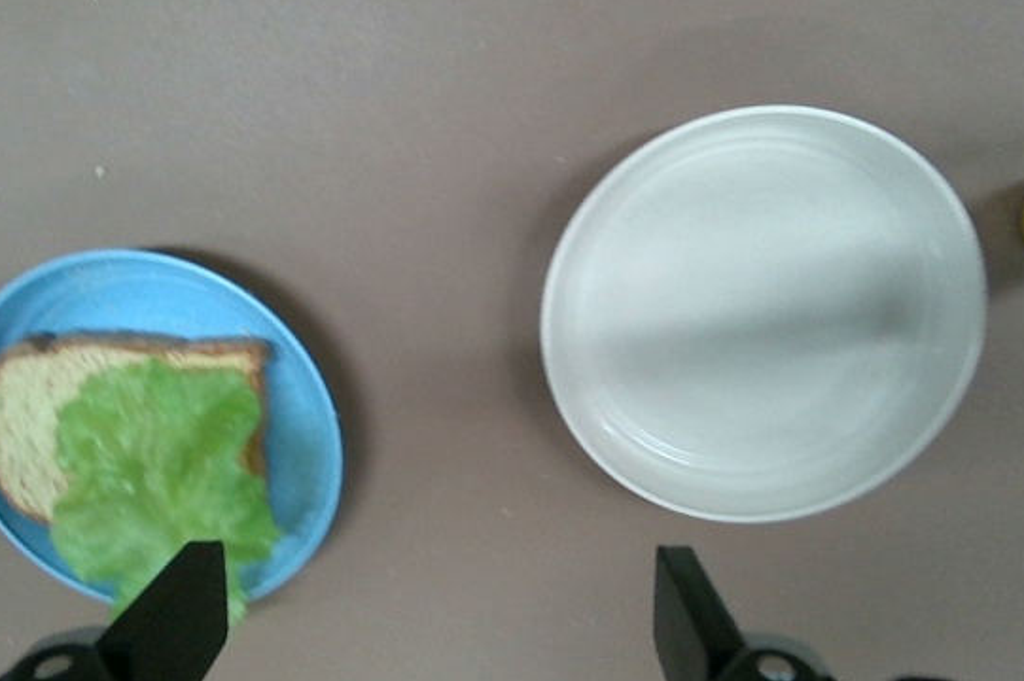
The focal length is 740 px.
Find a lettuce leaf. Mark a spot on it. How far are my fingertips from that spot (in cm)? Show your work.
Where the fingertips would meet: at (448, 562), depth: about 16.4 cm
Lettuce leaf: at (154, 434), depth: about 35.0 cm
Ahead = object depth - fingertip depth = 35.0 - 16.4 = 18.6 cm
Right of the fingertips: about -15.4 cm
Down from the fingertips: about 0.7 cm
Total distance = sqrt(ahead^2 + right^2 + down^2) = sqrt(18.6^2 + (-15.4)^2 + 0.7^2) = 24.2 cm
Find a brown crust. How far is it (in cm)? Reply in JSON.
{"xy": [154, 345], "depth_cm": 36.1}
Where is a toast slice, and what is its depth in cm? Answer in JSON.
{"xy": [40, 373], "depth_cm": 35.9}
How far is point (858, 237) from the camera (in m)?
0.336
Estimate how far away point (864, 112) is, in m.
0.329
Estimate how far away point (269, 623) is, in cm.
41.7
